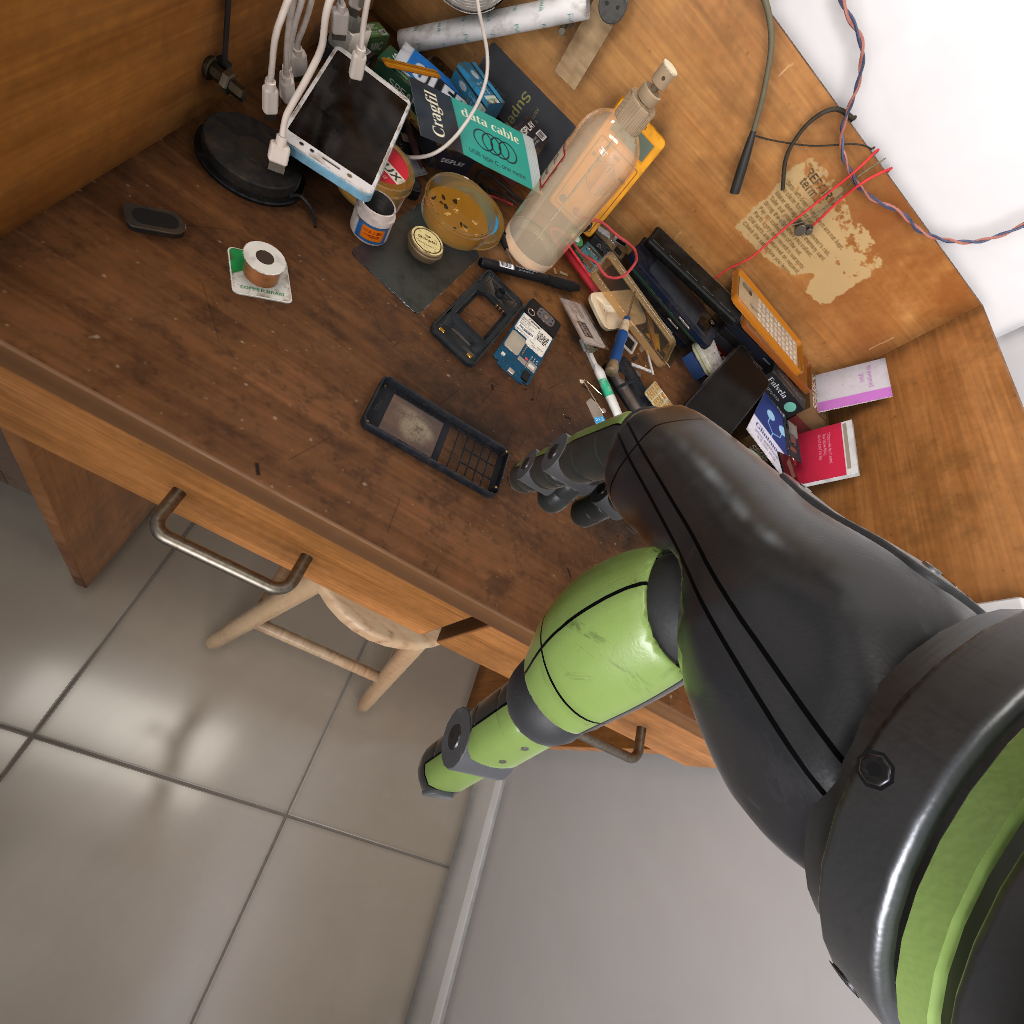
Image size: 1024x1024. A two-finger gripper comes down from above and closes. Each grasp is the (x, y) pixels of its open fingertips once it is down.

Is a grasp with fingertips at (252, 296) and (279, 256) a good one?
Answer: Yes

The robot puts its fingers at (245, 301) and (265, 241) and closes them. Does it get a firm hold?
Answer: Yes

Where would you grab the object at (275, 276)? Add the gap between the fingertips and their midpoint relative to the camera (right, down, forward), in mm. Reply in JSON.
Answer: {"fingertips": [[223, 257], [294, 286]], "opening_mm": 47, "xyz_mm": [-183, -174, 370]}

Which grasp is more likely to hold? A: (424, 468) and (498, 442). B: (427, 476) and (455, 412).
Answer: B

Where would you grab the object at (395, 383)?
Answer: [[424, 476], [451, 408]]

